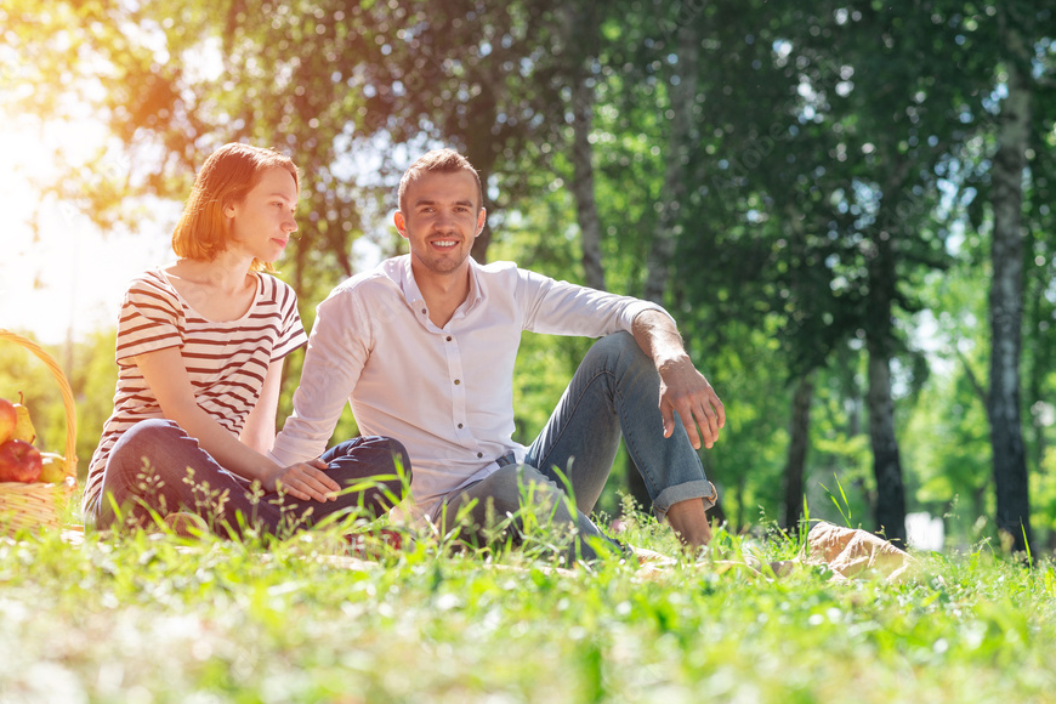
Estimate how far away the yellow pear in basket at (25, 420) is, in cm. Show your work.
Edge pixels: (21, 403), (19, 440)
Physical size ≈ 16.8 cm
Size in pixels = sqrt((21 - 19)^2 + (440 - 403)^2) = 37 px
Focal length ≈ 950 px
Depth = focal length * physical size / size in pixels = 950 * 16.8 / 37 = 431.4 cm
